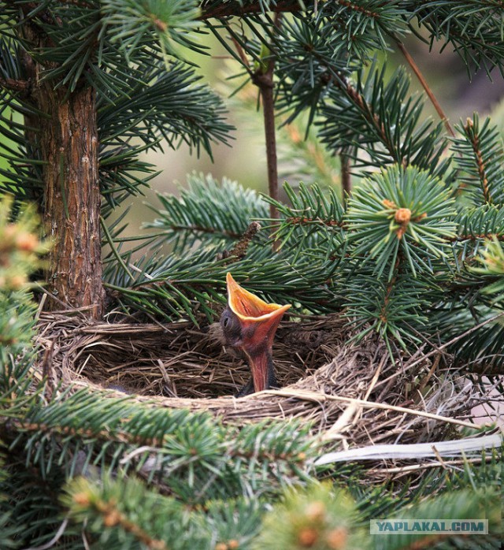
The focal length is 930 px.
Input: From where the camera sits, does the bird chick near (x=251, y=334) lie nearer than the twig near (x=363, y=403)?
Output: No
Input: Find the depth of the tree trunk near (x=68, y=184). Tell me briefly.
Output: 37.6 centimetres, roughly.
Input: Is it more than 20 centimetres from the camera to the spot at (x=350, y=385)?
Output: Yes
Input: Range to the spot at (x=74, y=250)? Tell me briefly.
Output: Maybe 38.2 centimetres.
